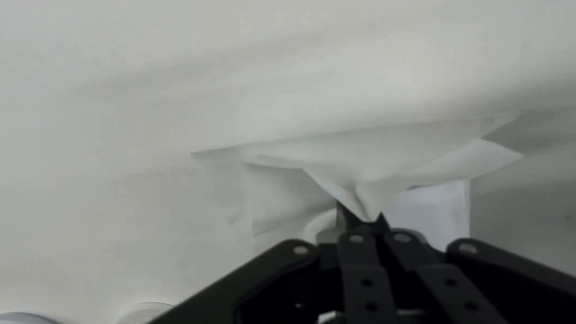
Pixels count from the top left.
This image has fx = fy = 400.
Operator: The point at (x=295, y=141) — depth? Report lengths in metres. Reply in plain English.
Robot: Measured from the camera, the point at (x=295, y=141) is 0.215 metres away.
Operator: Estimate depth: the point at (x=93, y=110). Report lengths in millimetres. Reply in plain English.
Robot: The camera sees the point at (x=93, y=110) at a depth of 206 millimetres.
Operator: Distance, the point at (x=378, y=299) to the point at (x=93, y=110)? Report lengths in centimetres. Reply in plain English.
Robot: The point at (x=93, y=110) lies at a distance from the point at (x=378, y=299) of about 17.6 centimetres.
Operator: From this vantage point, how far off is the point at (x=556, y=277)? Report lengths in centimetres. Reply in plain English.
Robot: The point at (x=556, y=277) has a depth from the camera of 10.6 centimetres.
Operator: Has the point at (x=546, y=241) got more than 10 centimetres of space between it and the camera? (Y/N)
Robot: Y
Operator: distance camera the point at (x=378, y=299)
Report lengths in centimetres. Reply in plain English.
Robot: The range from the camera to the point at (x=378, y=299) is 9.1 centimetres.
